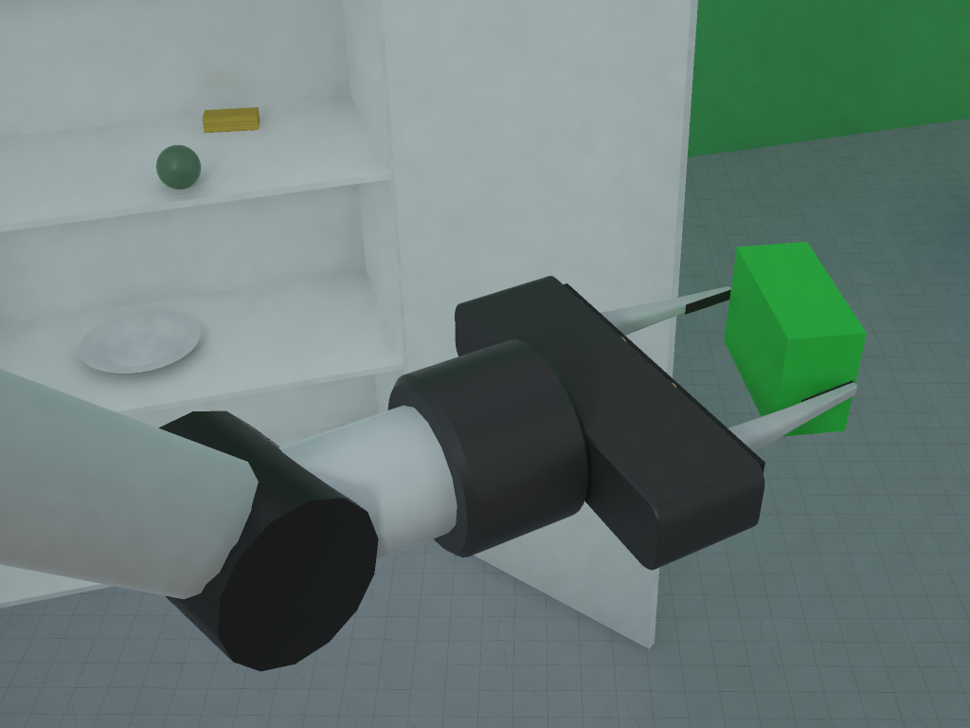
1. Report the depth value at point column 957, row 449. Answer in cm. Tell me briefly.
Roughly 211 cm.
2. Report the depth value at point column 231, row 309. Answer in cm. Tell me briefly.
Roughly 195 cm.
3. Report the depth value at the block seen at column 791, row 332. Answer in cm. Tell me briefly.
Roughly 48 cm.
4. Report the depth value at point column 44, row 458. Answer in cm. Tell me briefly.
Roughly 31 cm.
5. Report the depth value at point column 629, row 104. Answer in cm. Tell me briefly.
Roughly 135 cm.
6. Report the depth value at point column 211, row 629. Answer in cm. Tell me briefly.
Roughly 39 cm.
